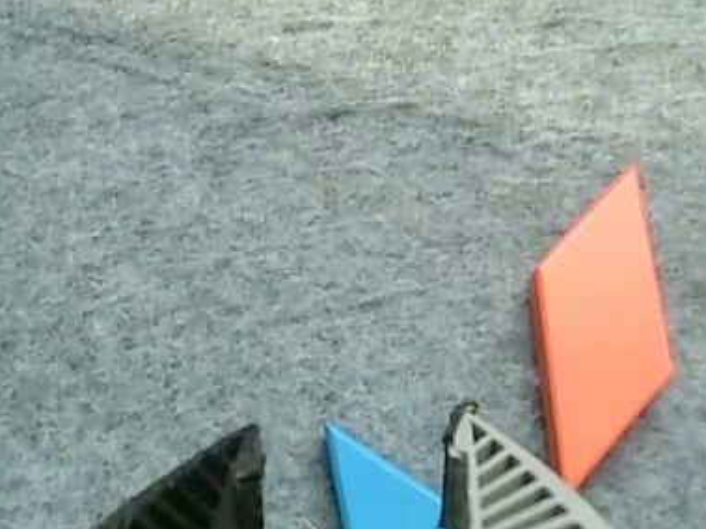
pixel x=40, y=174 depth: 19.9 cm
estimated depth of pixel x=475, y=17: 21.6 cm
pixel x=187, y=483 vs pixel x=552, y=243 nearer: pixel x=187, y=483
pixel x=172, y=60 distance from lens: 21.1 cm
viewer distance to pixel x=123, y=144: 20.2 cm
viewer distance to pixel x=649, y=161: 20.2 cm
